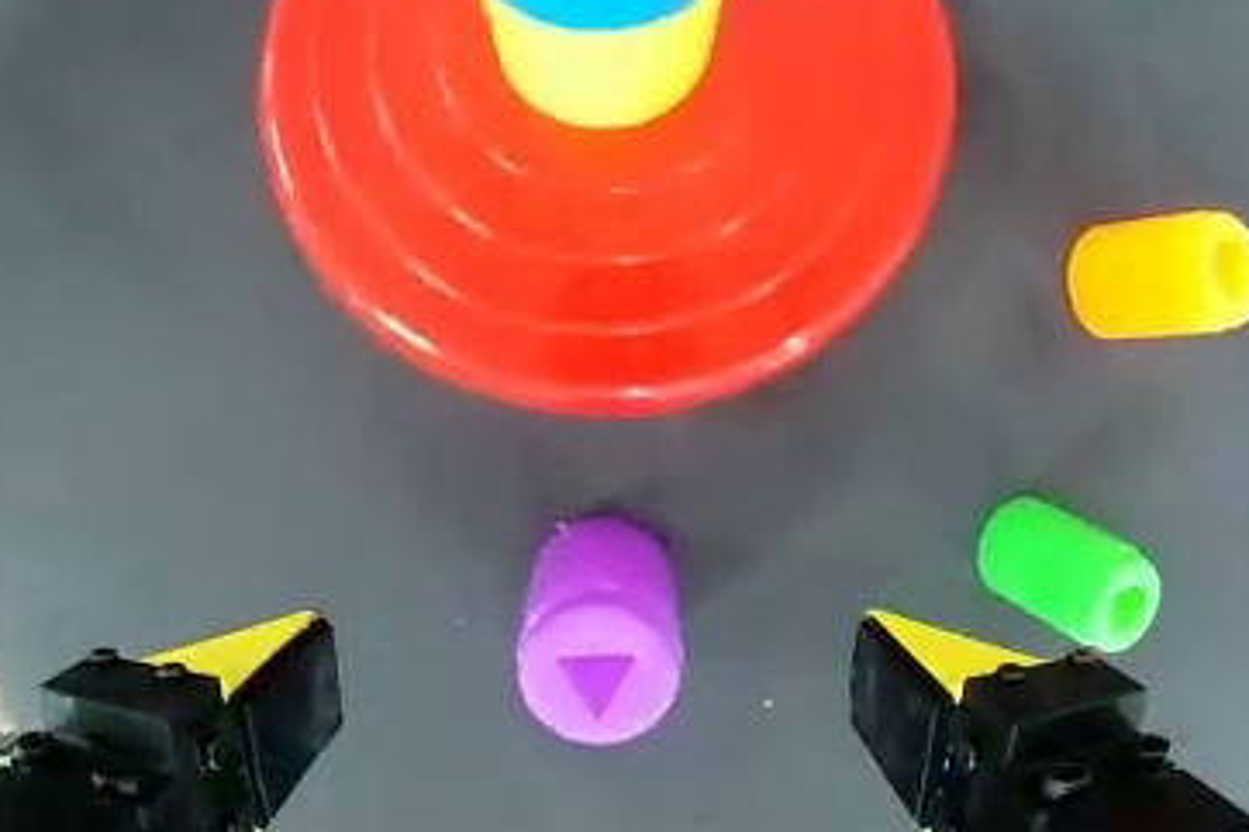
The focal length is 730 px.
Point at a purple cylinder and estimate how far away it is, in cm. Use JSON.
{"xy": [602, 619], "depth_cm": 12.3}
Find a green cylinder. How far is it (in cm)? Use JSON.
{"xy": [1060, 567], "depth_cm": 14.2}
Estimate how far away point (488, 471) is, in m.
0.177
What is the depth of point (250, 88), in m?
0.172
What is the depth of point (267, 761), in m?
0.078
